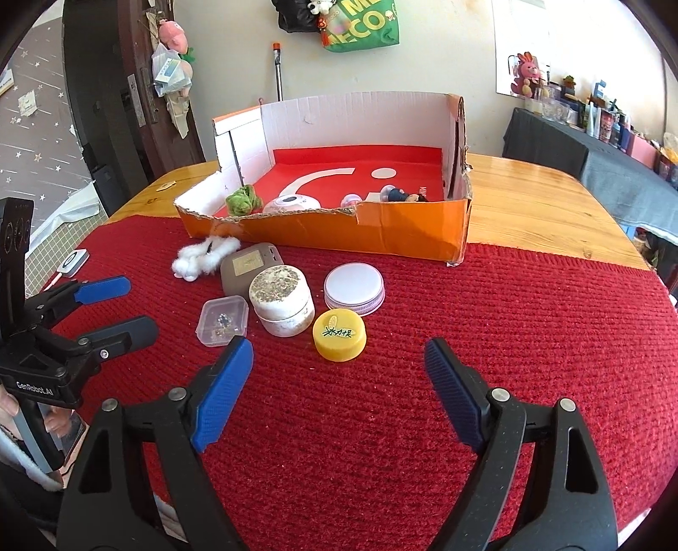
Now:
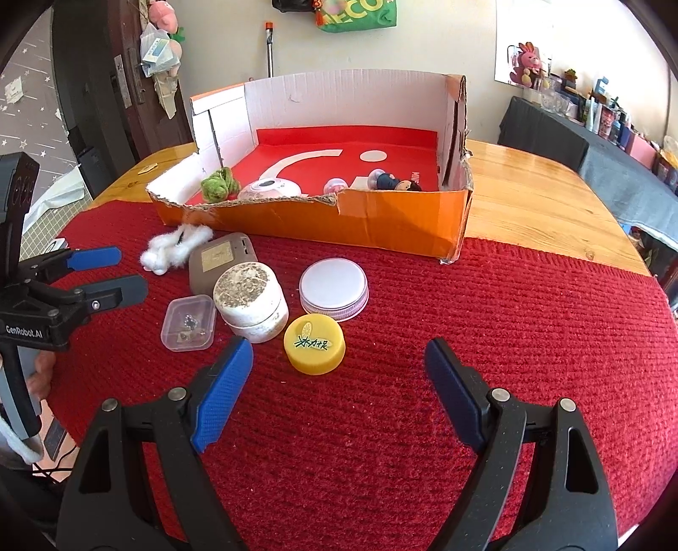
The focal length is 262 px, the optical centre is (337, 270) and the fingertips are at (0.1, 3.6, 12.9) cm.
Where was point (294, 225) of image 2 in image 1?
[317, 235]
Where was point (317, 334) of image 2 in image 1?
[342, 325]
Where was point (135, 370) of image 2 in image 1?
[167, 365]
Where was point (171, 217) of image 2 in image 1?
[199, 229]
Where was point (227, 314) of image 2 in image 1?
[263, 309]
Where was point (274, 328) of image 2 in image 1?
[303, 322]
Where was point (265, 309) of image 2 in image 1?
[297, 304]
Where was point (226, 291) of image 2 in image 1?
[262, 289]
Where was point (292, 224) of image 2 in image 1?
[315, 234]
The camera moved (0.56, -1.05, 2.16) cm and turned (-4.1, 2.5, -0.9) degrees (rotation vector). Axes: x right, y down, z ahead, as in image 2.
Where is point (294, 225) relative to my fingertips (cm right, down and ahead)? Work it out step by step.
In image 1: (317, 235)
Lens distortion: small
Without the rotation = (317, 235) rotated by (4.1, -2.5, 0.9) degrees = (306, 215)
Parallax in x = 306 - 294 = 12 px
Pixels from centre = 306 - 337 = -31 px
Depth = (focal length * move right - pixels from centre * move ahead) / parallax = (262 * 0.56 - (-31) * 2.16) / 12 = (146.72 - (-66.96)) / 12 = 213.68 / 12 = 17.8 cm
Right of the camera = (x - centre x) * depth / focal length = (294 - 337) * 17.8 / 262 = -2.9 cm
Down from the camera = (y - centre y) * depth / focal length = (225 - 270) * 17.8 / 262 = -3.1 cm
From the fingertips = (right, down, depth) - fingertips = (-2.9, -3.1, 17.8) - (0.1, 3.6, 12.9) = (-3.0, -6.7, 4.9) cm
If I closed now, would that point be between the fingertips? no
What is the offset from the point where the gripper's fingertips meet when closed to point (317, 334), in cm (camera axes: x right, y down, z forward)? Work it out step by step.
In image 1: (342, 325)
Lens distortion: small
Without the rotation = (342, 325) rotated by (4.1, -2.5, 0.9) degrees = (330, 306)
Parallax in y = 306 - 334 = -28 px
Pixels from centre = 306 - 270 = 36 px
Depth = (focal length * move down - pixels from centre * move ahead) / parallax = (262 * (-1.05) - 36 * 2.16) / (-28) = (-275.1 - 77.76) / (-28) = -352.86 / (-28) = 12.6 cm
Right of the camera = (x - centre x) * depth / focal length = (317 - 337) * 12.6 / 262 = -1.0 cm
Down from the camera = (y - centre y) * depth / focal length = (334 - 270) * 12.6 / 262 = 3.1 cm
From the fingertips = (right, down, depth) - fingertips = (-1.0, 3.1, 12.6) - (0.1, 3.6, 12.9) = (-1.1, -0.5, -0.3) cm
If I closed now, would that point be between the fingertips? yes
